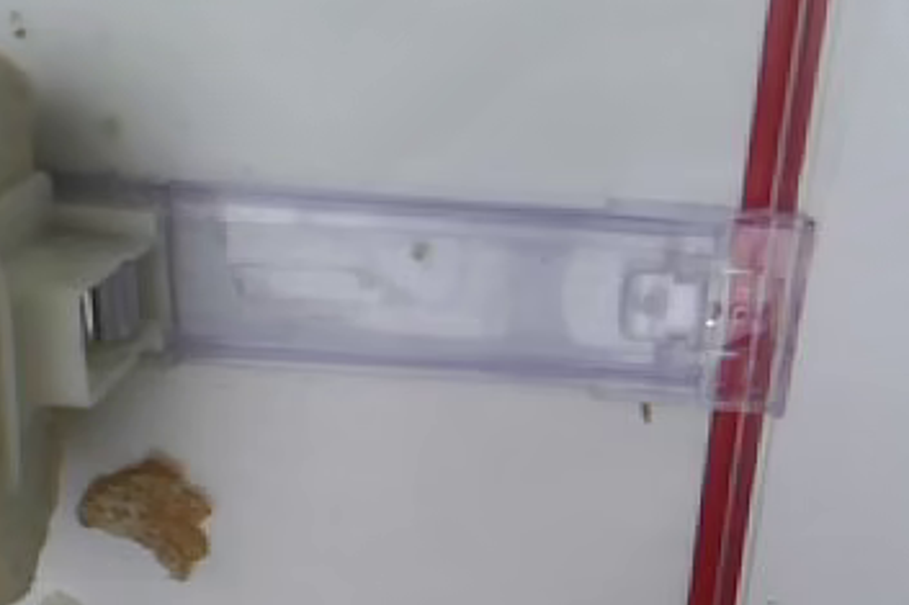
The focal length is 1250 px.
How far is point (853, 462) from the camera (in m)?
0.25
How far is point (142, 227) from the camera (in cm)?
22.1
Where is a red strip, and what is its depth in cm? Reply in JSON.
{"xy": [730, 436], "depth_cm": 24.5}
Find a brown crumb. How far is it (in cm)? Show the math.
Location: (145, 505)
Edges: (100, 476), (207, 539)
Size in pixels = √((207 − 100)² + (539 − 476)²) = 124 px
Actual size ≈ 2.4 cm
Distance from the camera = focal length × actual size ÷ size in pixels = 1250 × 2.4 ÷ 124 = 24.2 cm
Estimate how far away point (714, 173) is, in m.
0.23
